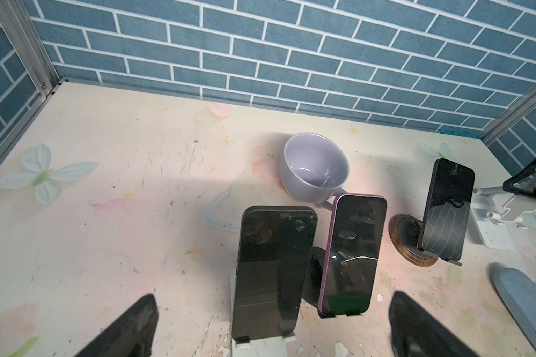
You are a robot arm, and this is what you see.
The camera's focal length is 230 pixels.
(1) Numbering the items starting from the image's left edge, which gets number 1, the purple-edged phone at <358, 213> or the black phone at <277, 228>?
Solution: the black phone
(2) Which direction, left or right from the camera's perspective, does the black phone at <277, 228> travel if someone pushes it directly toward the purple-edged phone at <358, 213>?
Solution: right
